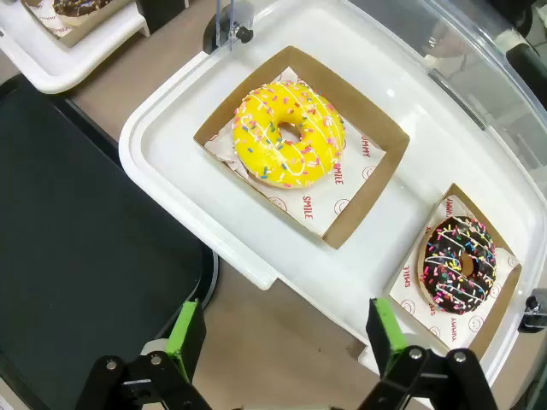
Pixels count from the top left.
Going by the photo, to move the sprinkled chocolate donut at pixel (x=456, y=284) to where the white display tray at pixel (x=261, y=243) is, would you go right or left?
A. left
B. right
A
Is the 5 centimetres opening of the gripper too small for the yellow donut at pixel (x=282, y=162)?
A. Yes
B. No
A
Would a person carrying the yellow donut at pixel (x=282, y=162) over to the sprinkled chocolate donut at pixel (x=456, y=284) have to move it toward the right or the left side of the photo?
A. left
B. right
B
